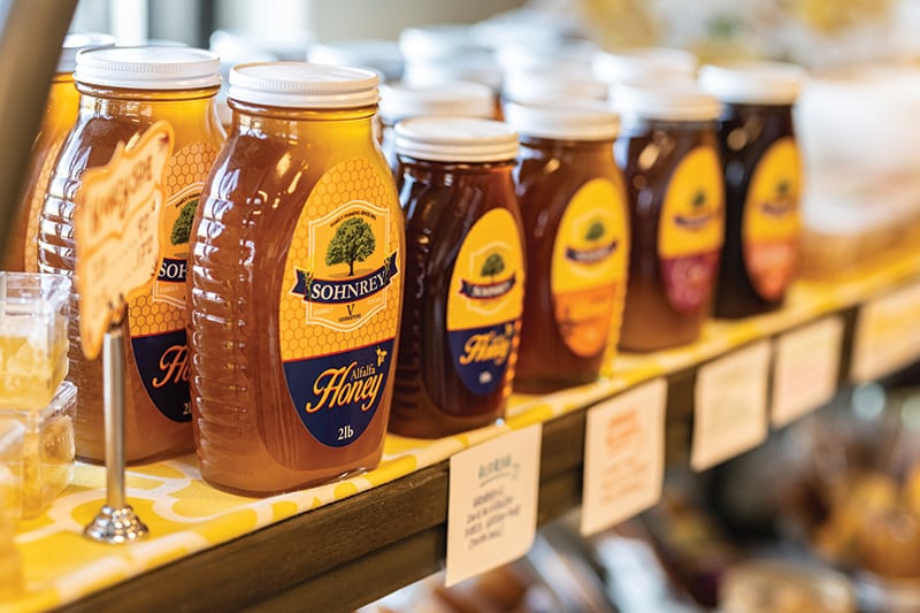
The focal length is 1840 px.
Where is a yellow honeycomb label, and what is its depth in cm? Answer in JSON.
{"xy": [343, 300], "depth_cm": 80.6}
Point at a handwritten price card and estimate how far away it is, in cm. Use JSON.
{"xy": [117, 230], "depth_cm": 72.4}
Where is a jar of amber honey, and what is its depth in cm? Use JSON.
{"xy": [297, 283], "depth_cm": 78.8}
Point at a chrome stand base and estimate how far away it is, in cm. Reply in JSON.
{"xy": [116, 526], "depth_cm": 77.0}
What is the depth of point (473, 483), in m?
0.923
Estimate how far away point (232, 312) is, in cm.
79.6
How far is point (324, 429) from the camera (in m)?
0.825
